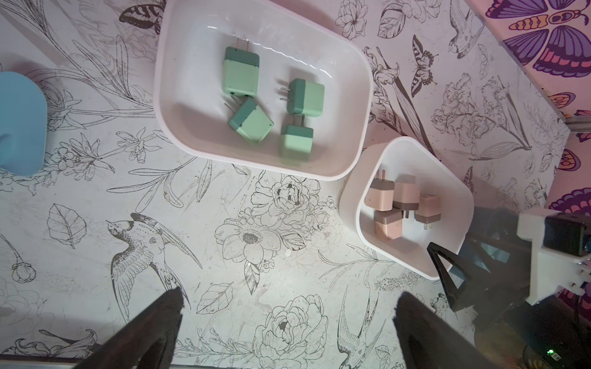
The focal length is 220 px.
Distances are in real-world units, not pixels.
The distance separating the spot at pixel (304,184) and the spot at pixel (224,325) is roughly 22.8 centimeters.
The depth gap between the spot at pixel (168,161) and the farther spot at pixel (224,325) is 5.3 centimeters.
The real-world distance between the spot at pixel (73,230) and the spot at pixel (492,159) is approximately 77.3 centimeters.
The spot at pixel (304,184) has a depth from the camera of 34.2 centimeters.
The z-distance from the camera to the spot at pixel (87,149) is 23.6 centimeters.
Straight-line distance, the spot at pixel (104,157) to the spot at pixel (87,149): 1.7 centimeters.
